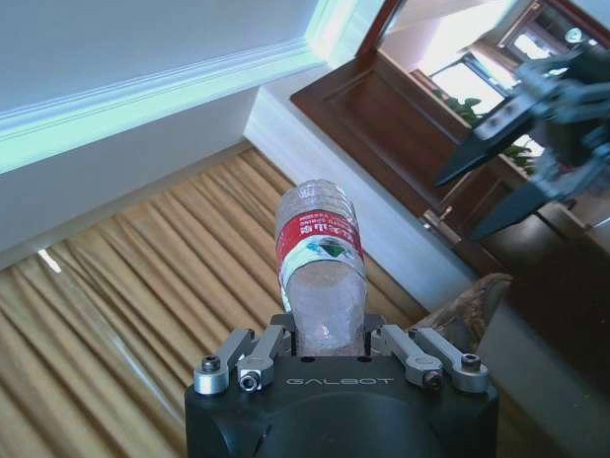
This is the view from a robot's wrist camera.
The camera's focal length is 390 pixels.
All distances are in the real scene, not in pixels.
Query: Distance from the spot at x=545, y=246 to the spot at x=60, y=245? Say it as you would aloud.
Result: two hundred eighty-one centimetres
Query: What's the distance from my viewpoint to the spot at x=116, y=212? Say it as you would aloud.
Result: two hundred fifty centimetres
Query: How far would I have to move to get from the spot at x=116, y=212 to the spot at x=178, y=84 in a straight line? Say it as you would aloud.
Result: ninety-three centimetres
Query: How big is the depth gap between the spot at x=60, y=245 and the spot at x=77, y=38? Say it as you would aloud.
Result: sixty-six centimetres
